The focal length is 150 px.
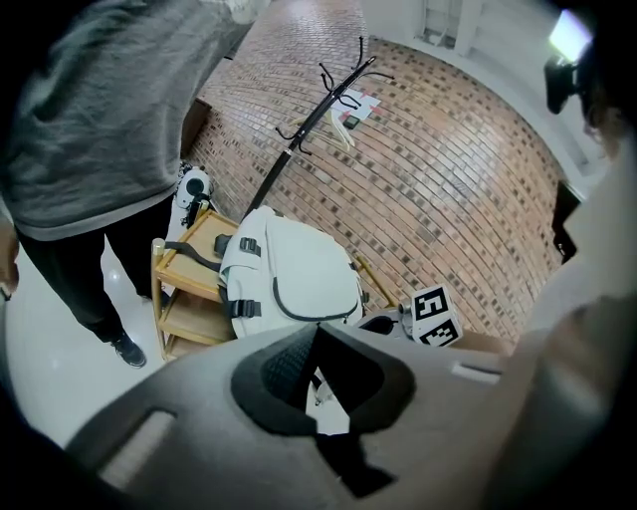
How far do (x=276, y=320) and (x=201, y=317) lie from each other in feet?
0.959

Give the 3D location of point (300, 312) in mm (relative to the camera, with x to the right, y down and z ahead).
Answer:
(-38, 123, 293)

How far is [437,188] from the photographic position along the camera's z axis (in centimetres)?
68.8

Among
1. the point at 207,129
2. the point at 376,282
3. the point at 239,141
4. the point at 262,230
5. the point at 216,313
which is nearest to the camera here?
the point at 262,230

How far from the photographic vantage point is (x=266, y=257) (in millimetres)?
313

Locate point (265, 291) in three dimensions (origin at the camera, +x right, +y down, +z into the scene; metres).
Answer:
(-0.103, 0.076, 0.277)

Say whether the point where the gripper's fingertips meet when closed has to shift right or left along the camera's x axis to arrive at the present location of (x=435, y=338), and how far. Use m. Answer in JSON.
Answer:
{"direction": "right", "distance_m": 0.158}

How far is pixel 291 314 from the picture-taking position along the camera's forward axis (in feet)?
0.926

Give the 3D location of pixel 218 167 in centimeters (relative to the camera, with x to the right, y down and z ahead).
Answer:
(-110.1, -92.8, 134.9)

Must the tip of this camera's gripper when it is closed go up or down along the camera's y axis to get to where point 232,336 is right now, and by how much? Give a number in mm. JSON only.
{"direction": "down", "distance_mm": 203}

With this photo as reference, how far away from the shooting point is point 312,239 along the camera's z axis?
433mm

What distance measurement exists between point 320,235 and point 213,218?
349 mm

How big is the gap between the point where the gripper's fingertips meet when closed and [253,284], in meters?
0.205

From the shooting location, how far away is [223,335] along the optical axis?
0.370 m

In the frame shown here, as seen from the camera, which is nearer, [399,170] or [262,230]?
[262,230]

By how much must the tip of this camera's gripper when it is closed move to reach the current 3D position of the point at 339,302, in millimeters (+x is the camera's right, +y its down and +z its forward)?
(46, 75, 259)

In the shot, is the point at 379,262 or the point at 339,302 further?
the point at 379,262

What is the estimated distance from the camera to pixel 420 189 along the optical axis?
0.728 m

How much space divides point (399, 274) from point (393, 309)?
0.658 metres

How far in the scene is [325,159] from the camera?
35.92 inches

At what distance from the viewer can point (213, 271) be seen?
278 mm

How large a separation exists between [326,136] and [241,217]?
995mm

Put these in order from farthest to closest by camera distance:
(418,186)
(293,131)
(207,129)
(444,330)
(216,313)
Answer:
(207,129) → (293,131) → (418,186) → (216,313) → (444,330)

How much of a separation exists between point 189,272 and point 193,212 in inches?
49.91

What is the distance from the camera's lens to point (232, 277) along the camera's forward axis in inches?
9.99

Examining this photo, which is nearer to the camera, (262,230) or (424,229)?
(262,230)

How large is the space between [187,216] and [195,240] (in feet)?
4.056
